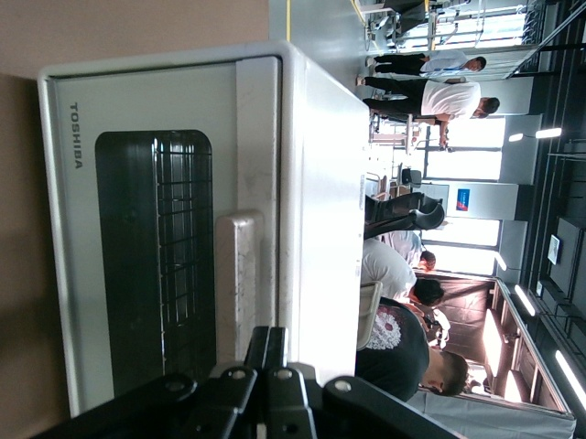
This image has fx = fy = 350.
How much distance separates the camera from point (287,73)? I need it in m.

0.164 m

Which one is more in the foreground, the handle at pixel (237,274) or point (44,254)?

The handle at pixel (237,274)

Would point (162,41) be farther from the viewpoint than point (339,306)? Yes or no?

Yes

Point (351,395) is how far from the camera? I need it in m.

0.097 m

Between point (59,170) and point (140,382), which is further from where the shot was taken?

Point (140,382)

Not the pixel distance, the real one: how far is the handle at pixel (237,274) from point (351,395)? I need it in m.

0.084 m

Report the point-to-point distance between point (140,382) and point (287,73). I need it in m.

0.265 m

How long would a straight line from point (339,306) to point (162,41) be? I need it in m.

0.321 m

